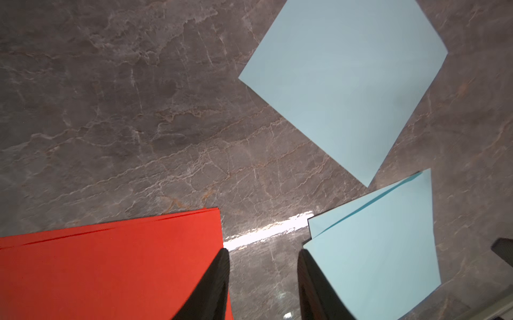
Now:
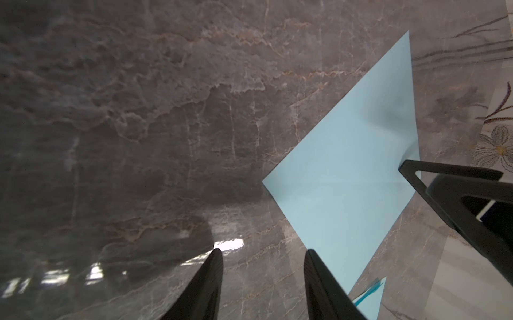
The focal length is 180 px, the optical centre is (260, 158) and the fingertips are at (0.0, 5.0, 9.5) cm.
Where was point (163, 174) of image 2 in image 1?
[174, 81]
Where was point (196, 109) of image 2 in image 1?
[179, 40]
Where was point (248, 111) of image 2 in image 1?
[211, 31]
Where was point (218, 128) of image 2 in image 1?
[196, 48]
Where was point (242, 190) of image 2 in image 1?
[225, 86]
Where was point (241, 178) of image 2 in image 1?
[221, 78]
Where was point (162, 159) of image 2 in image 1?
[170, 73]
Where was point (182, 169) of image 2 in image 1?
[183, 77]
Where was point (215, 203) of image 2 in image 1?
[210, 97]
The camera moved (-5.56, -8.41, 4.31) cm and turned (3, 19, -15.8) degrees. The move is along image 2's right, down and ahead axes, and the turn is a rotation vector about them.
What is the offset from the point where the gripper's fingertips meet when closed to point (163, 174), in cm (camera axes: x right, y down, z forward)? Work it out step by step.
Match in image 1: (174, 81)
Lens distortion: small
Without the rotation = (174, 81) rotated by (-3, -19, 15.8) degrees = (120, 42)
Shift in y = 42 - 174 = -132 px
Pixels from centre = 42 - 158 = -116 px
Depth = (focal length · move down - pixels from centre · move ahead) / shift = (180 · (-8.41) - (-116) · 4.31) / (-132) = (-1513.8 - (-499.96)) / (-132) = -1013.84 / (-132) = 7.7 cm
Right of the camera = (x - centre x) · depth / focal length = (163 - 260) · 7.7 / 180 = -4.1 cm
Down from the camera = (y - centre y) · depth / focal length = (174 - 158) · 7.7 / 180 = 0.7 cm
From the fingertips = (right, down, depth) - fingertips = (-4.1, 0.7, 7.7) - (0.0, 5.0, 9.5) = (-4.1, -4.3, -1.8) cm
Is that point where the fingertips would close? no
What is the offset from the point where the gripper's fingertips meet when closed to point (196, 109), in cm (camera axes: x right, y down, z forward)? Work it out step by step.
Match in image 1: (179, 40)
Lens distortion: small
Without the rotation = (179, 40) rotated by (-3, -19, 15.8) degrees = (142, 2)
Shift in y = 2 - 109 = -107 px
Pixels from centre = 2 - 158 = -156 px
Depth = (focal length · move down - pixels from centre · move ahead) / shift = (180 · (-8.41) - (-156) · 4.31) / (-107) = (-1513.8 - (-672.36)) / (-107) = -841.44 / (-107) = 7.9 cm
Right of the camera = (x - centre x) · depth / focal length = (196 - 260) · 7.9 / 180 = -2.8 cm
Down from the camera = (y - centre y) · depth / focal length = (109 - 158) · 7.9 / 180 = -2.2 cm
From the fingertips = (right, down, depth) - fingertips = (-2.8, -2.2, 7.9) - (0.0, 5.0, 9.5) = (-2.8, -7.2, -1.6) cm
Is that point where the fingertips would close? no
